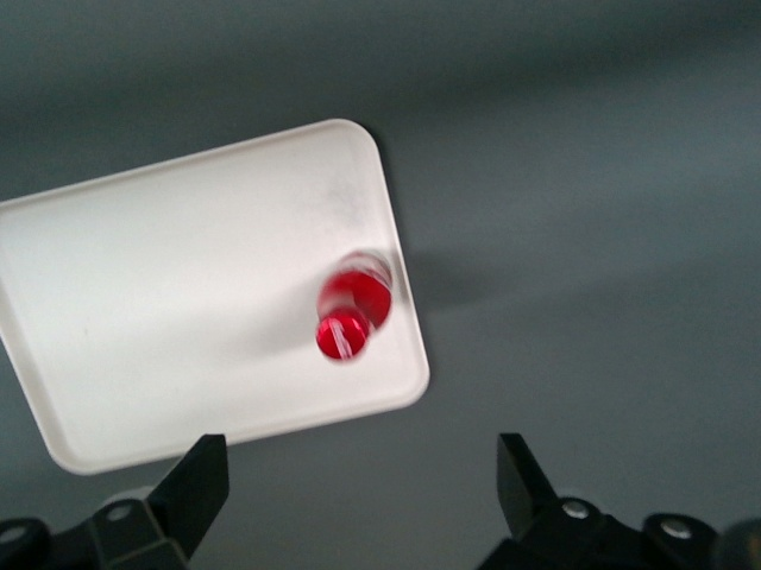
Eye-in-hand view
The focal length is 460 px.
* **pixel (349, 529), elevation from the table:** 0.000m
